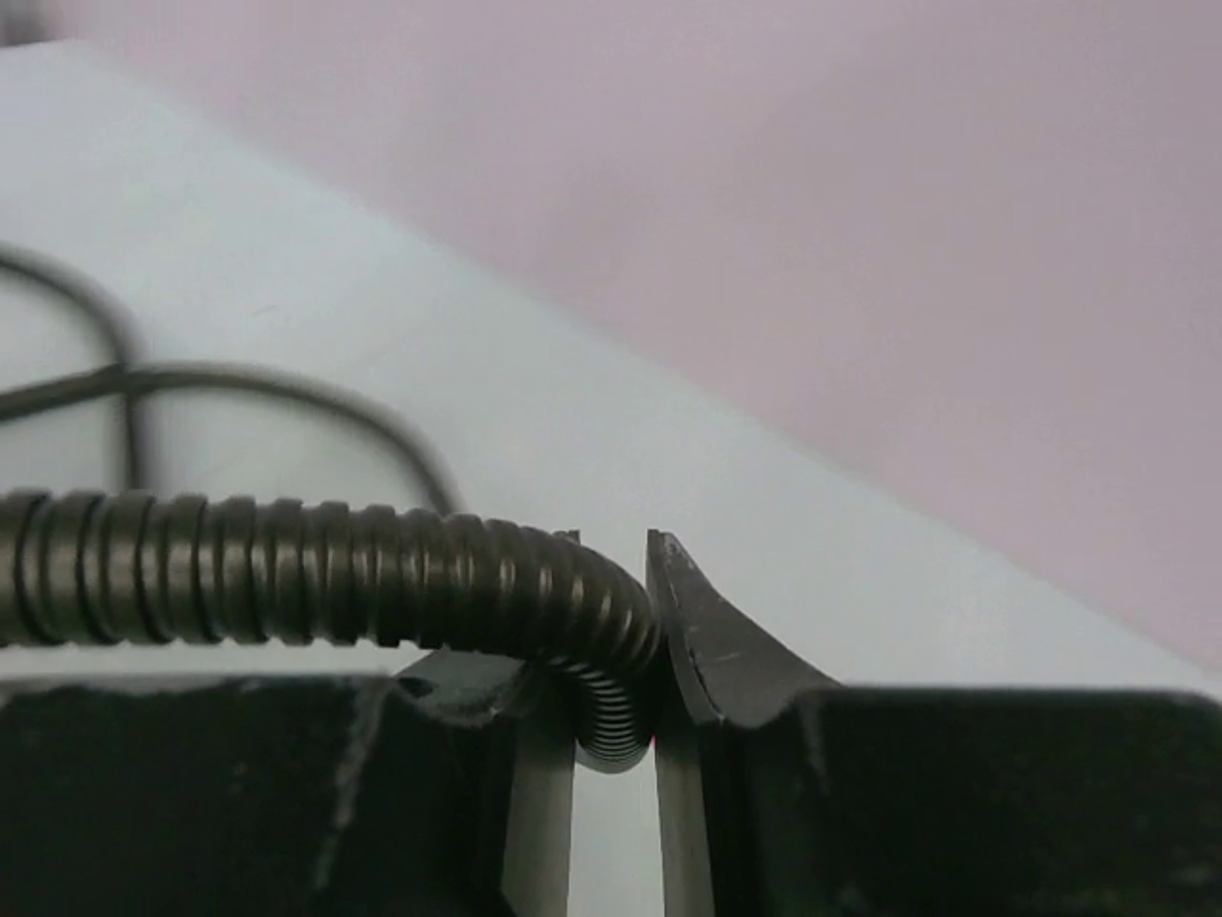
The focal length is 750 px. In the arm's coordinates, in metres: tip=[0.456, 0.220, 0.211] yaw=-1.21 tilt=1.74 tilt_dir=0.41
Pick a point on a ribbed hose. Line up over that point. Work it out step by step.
Ribbed hose: pixel (128, 568)
Going straight down, the gripper lands at: (477, 892)
Error right in the picture ~ -0.058 m
Error up in the picture ~ -0.057 m, after correcting for the viewing angle (in raw pixels, the point is above the landing spot)
Picture right, in the arm's axes = (cos(yaw), sin(yaw)) = (cos(-1.21), sin(-1.21)) = (0.353, -0.936)
Picture up, in the arm's axes = (-sin(yaw), cos(yaw)) = (0.936, 0.353)
Move = error right * picture right + error up * picture up = -0.058 * (0.353, -0.936) + (-0.057) * (0.936, 0.353) = (-0.074, 0.034) m
Goal = tip + move = (0.456, 0.220) + (-0.074, 0.034) = (0.382, 0.254) m
Distance to move = sqrt((-0.074)**2 + 0.034**2) = 0.081 m
Lined up before moving (within 0.02 m)? 0.081 >= 0.02, so no
